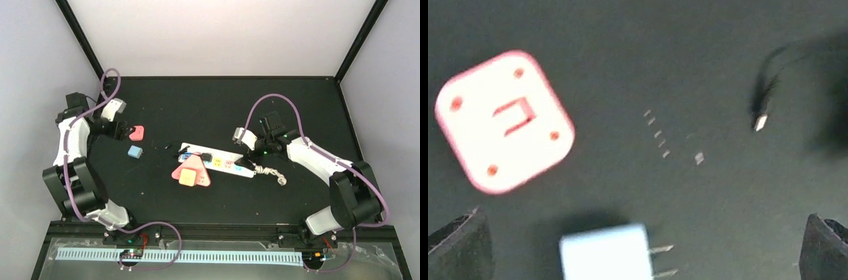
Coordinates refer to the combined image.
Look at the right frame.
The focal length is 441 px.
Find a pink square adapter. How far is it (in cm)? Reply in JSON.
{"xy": [505, 119], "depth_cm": 23.2}
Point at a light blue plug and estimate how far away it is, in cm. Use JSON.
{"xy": [609, 274], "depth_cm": 21.3}
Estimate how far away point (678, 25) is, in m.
0.283
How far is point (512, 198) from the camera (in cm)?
23.9
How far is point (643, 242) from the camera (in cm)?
22.0
